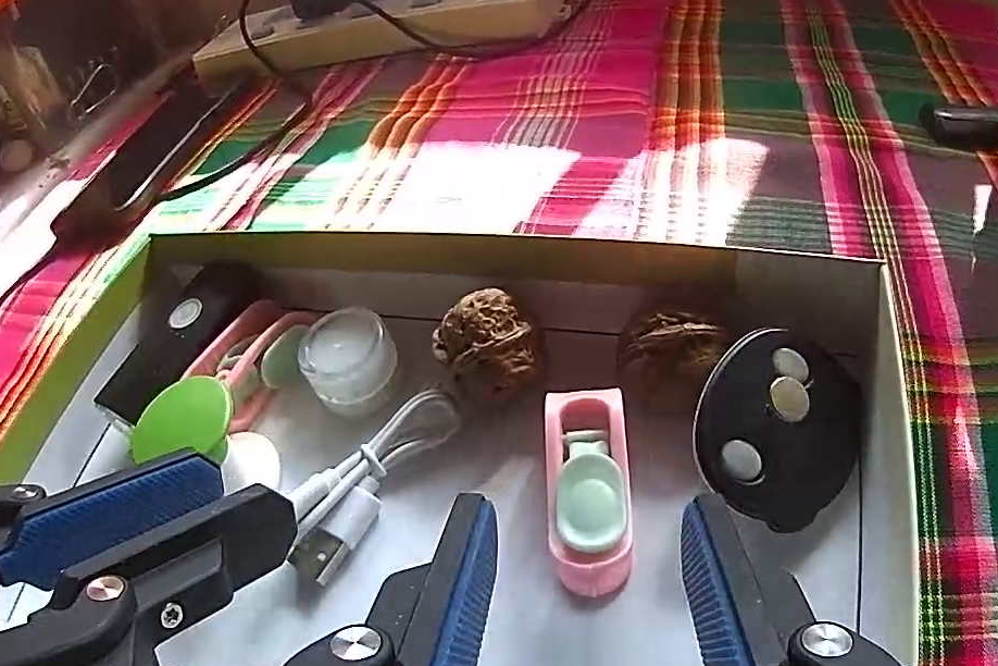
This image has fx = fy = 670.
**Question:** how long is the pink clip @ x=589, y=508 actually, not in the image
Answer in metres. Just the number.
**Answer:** 0.046

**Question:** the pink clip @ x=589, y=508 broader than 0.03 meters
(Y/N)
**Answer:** N

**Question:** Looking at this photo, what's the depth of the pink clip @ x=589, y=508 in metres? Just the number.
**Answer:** 0.135

